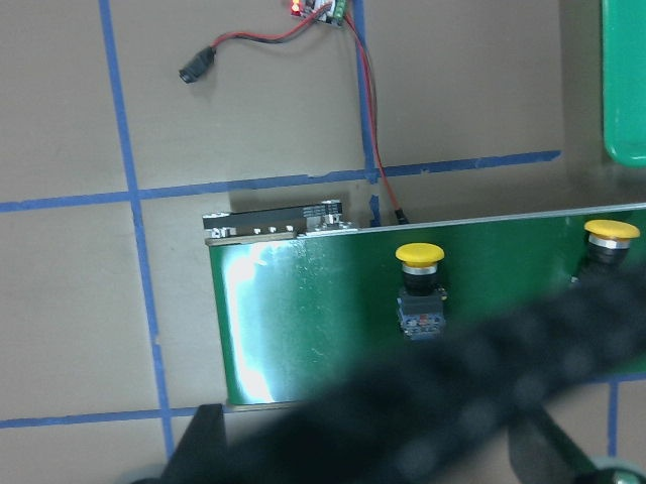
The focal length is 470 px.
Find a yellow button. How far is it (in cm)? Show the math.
Position in the image: (418, 254)
Opposite edges: (395, 255), (444, 255)
Size in pixels = 444 - 395 = 49 px
Physical size ~ 4.1 cm
Distance from the camera = focal length * physical size / size in pixels = 470 * 4.1 / 49 = 39.3 cm
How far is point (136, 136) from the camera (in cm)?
46.5
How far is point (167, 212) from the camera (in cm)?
47.6
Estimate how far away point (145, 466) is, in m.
0.523
